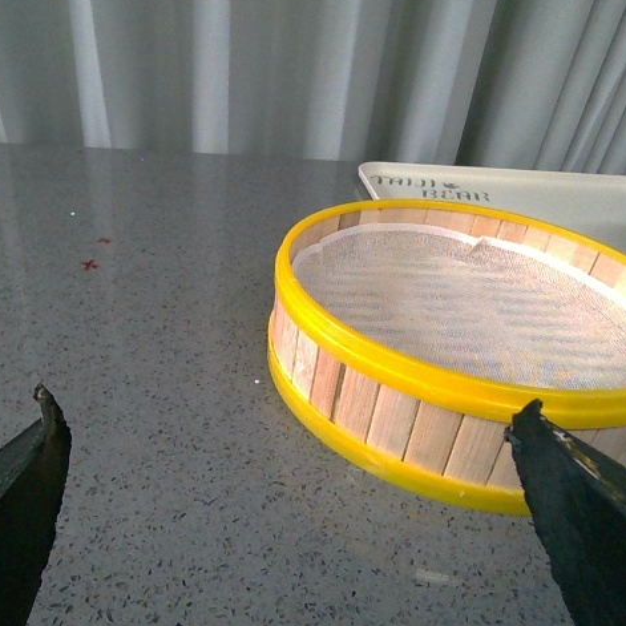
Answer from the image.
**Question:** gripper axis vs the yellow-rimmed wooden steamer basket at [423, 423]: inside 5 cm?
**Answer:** No

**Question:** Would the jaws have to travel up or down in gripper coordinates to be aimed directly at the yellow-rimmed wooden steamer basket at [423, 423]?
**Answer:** Down

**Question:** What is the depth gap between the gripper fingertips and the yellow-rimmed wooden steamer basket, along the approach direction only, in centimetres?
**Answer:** 9.2 cm

